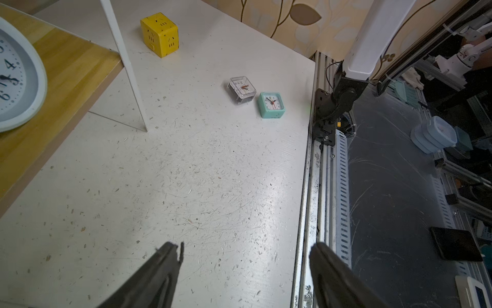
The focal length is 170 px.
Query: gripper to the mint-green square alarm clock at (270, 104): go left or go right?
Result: right
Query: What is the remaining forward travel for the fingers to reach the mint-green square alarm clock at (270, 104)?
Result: approx. 391 mm
